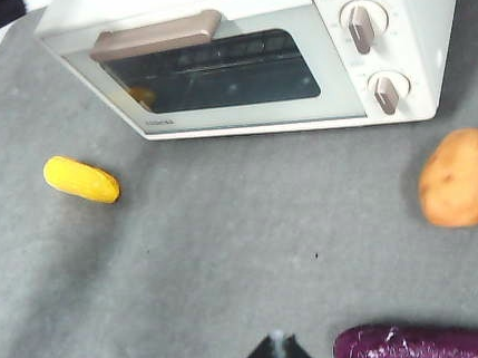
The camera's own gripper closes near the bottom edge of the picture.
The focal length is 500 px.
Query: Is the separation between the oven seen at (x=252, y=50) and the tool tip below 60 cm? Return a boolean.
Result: True
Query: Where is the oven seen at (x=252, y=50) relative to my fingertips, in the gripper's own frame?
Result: Left: 2.6 cm, then up: 7.6 cm, then forward: 36.3 cm
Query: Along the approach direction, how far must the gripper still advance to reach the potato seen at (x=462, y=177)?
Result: 28.4 cm
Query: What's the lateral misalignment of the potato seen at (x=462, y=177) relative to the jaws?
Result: Right: 14.6 cm
